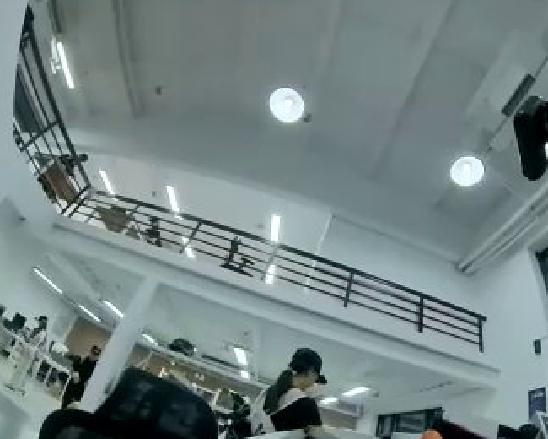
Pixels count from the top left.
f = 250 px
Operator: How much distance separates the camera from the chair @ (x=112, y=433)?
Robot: 0.40 metres or so.
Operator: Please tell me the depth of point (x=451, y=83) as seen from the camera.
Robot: Roughly 3.64 metres from the viewpoint.
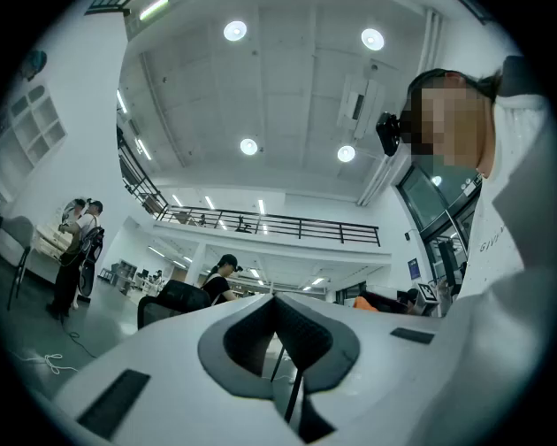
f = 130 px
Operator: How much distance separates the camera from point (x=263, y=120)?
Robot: 3.86 metres or so.
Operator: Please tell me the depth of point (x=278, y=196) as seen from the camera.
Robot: Roughly 6.05 metres from the viewpoint.
